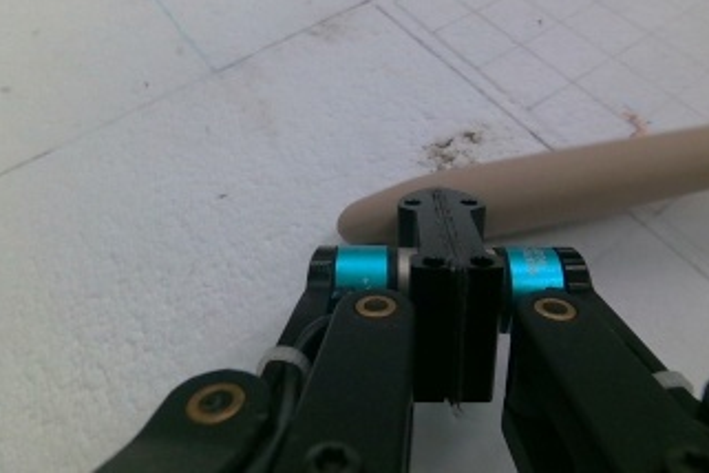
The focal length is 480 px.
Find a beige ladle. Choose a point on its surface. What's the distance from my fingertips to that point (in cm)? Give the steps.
Where the fingertips would meet: at (431, 239), depth ≈ 11.4 cm
Beige ladle: at (542, 191), depth ≈ 9.5 cm
Ahead = object depth - fingertip depth = 9.5 - 11.4 = -1.9 cm
Right of the fingertips ≈ 2.0 cm
Down from the fingertips ≈ -1.1 cm
Distance = sqrt(ahead^2 + right^2 + down^2) = sqrt((-1.9)^2 + 2.0^2 + (-1.1)^2) = 3.0 cm
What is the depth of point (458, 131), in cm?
14.4
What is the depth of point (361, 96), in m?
0.154
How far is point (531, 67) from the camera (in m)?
0.158
